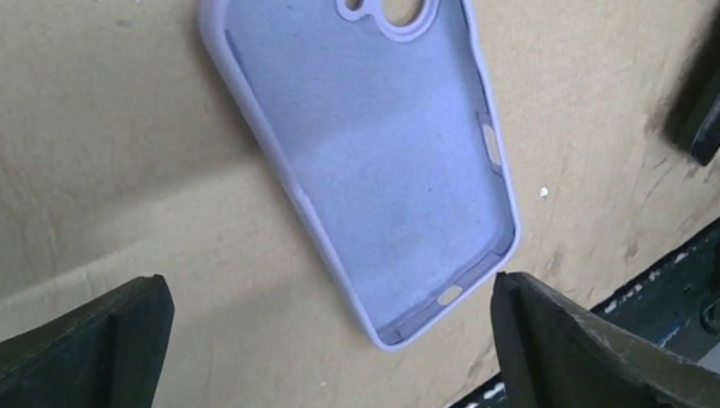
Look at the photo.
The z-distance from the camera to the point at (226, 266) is 18.4 centimeters.
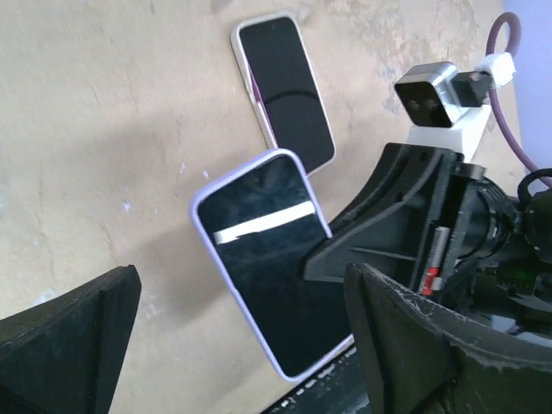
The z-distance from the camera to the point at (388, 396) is 10.8 centimeters.
